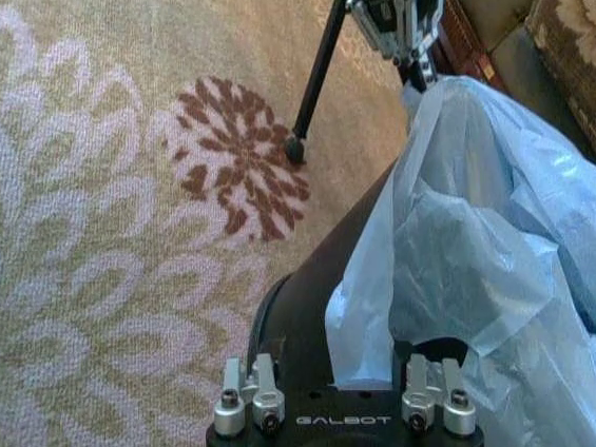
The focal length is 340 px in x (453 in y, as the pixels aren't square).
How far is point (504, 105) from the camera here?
0.850ft

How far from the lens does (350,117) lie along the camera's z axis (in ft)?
2.300

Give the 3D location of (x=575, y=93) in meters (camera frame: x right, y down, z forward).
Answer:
(0.541, -0.191, 0.644)

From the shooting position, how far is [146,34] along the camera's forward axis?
1.602 feet

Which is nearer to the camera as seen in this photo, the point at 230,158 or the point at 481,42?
the point at 230,158

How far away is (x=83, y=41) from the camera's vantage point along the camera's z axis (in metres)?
0.427

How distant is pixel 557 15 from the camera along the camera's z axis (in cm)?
67.6

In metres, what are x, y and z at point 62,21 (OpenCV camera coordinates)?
(-0.276, -0.178, 0.421)

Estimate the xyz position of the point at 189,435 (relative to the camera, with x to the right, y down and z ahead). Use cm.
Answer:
(-9.9, 14.5, 31.1)

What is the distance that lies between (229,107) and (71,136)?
0.690 ft

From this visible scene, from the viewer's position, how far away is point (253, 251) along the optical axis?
434mm

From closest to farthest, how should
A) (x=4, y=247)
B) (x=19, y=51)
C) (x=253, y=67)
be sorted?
(x=4, y=247)
(x=19, y=51)
(x=253, y=67)

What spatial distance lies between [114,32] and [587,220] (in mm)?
521

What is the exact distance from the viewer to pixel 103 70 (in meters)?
0.426

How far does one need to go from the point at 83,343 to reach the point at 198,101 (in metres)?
0.284

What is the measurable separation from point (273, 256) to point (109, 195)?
192 mm

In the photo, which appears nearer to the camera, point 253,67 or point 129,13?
point 129,13

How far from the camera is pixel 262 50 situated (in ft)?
2.066

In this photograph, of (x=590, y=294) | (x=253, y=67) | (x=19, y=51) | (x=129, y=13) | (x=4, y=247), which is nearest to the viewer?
(x=590, y=294)

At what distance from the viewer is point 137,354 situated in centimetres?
31.7

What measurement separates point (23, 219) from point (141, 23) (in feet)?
0.896

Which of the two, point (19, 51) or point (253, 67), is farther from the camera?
point (253, 67)
